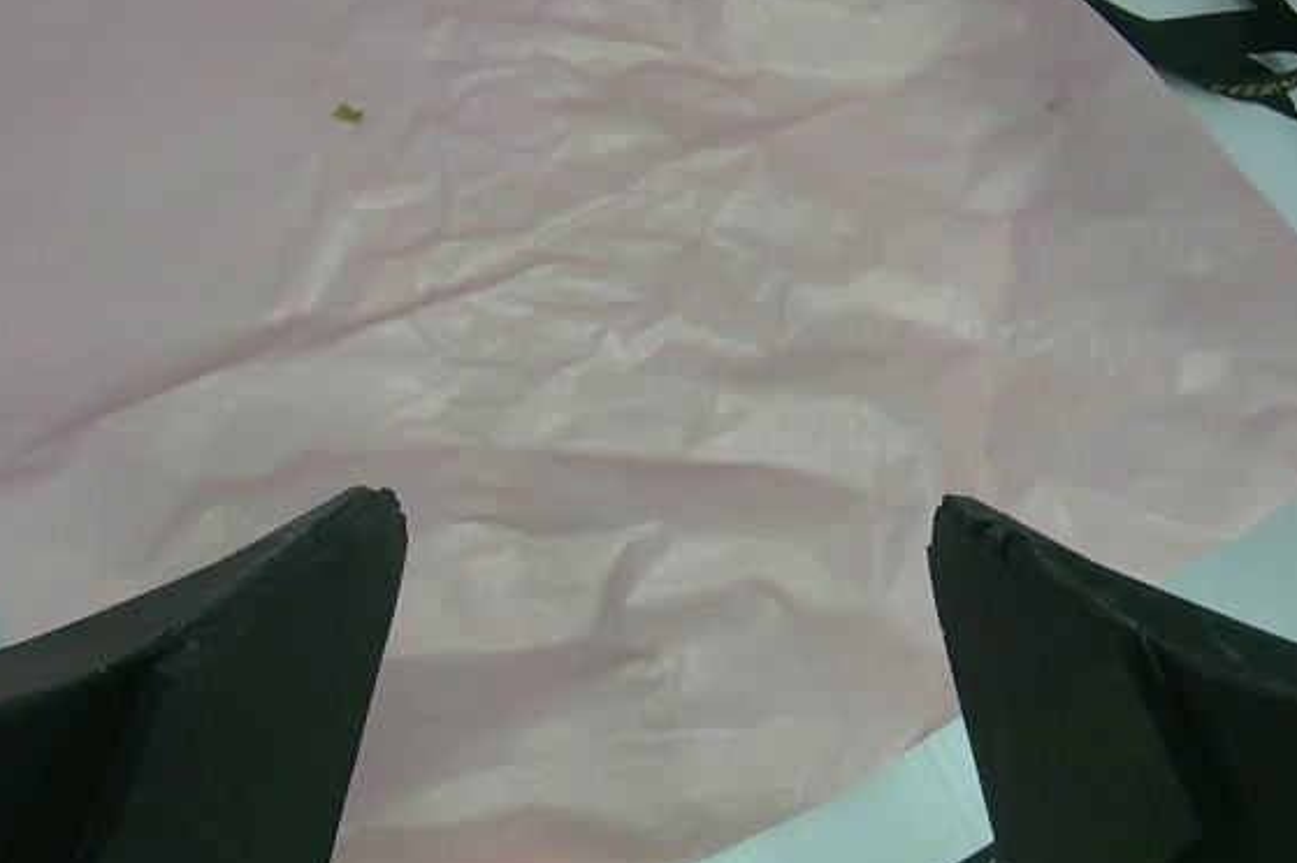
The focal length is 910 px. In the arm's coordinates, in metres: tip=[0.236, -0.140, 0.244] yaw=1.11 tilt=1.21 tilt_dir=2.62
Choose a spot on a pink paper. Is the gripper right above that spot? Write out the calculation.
Pink paper: at (752, 219)
Where the gripper would land: (582, 627)
Error right in the picture ≈ 0.073 m
Error up in the picture ≈ 0.187 m
Picture right, in the arm's axes = (cos(yaw), sin(yaw)) = (cos(1.11), sin(1.11)) = (0.445, 0.896)
Picture up, in the arm's axes = (-sin(yaw), cos(yaw)) = (-0.896, 0.445)
Move = error right × picture right + error up × picture up = 0.073 × (0.445, 0.896) + 0.187 × (-0.896, 0.445) = (-0.135, 0.149) m
Goal = tip + move = (0.236, -0.140) + (-0.135, 0.149) = (0.101, 0.009) m
Length of the move = √((-0.135)² + 0.149²) = 0.201 m
Lined up (within 0.02 m)? 0.201 ≥ 0.02, so no
